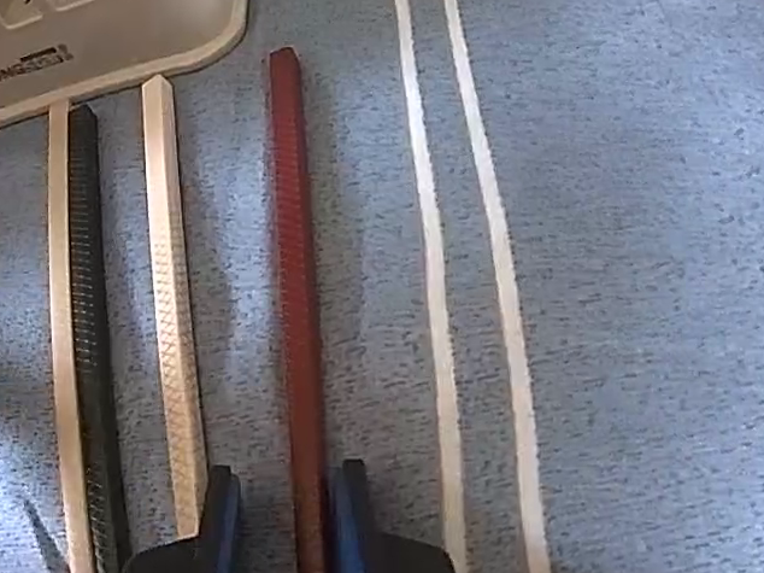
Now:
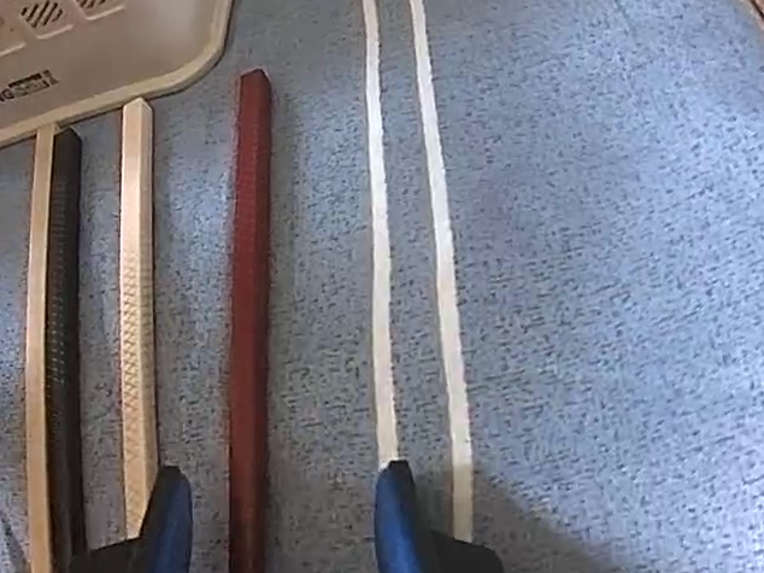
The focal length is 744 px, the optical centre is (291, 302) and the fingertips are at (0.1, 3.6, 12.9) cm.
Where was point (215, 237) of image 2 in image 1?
[253, 215]
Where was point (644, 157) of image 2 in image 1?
[687, 140]
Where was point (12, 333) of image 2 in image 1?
[32, 315]
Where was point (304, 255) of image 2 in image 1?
[349, 233]
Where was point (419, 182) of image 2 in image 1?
[465, 162]
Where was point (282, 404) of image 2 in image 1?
[338, 384]
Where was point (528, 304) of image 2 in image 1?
[584, 280]
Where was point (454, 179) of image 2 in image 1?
[500, 158]
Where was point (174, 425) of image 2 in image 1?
[220, 406]
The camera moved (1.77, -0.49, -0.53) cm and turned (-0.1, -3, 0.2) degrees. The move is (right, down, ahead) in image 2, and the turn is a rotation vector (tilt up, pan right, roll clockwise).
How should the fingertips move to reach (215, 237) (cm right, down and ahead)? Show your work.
Same point in image 1: (253, 215)
Lens distortion: small
Without the rotation = (253, 215) rotated by (0.1, 3, -0.2) degrees = (292, 214)
Shift in x = 292 - 215 = 77 px
Pixels from centre = 292 - 291 = 1 px
Depth = (focal length * move right - pixels from centre * move ahead) / shift = (744 * 1.77 - 1 * (-0.53)) / 77 = (1316.88 - (-0.53)) / 77 = 1317.41 / 77 = 17.1 cm
Right of the camera = (x - centre x) * depth / focal length = (215 - 291) * 17.1 / 744 = -1.7 cm
Down from the camera = (y - centre y) * depth / focal length = (237 - 302) * 17.1 / 744 = -1.5 cm
Offset = (right, down, depth) - fingertips = (-1.7, -1.5, 17.1) - (0.1, 3.6, 12.9) = (-1.8, -5.1, 4.2) cm
Between the fingers? no
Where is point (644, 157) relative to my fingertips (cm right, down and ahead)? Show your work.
Same point in image 1: (687, 140)
Lens distortion: too large to triangulate
Estimated depth: about 13.7 cm
Right of the camera: about 7.2 cm
Down from the camera: about -2.9 cm
Offset = (right, down, depth) - fingertips = (7.2, -2.9, 13.7) - (0.1, 3.6, 12.9) = (7.1, -6.5, 0.8) cm
Between the fingers? no
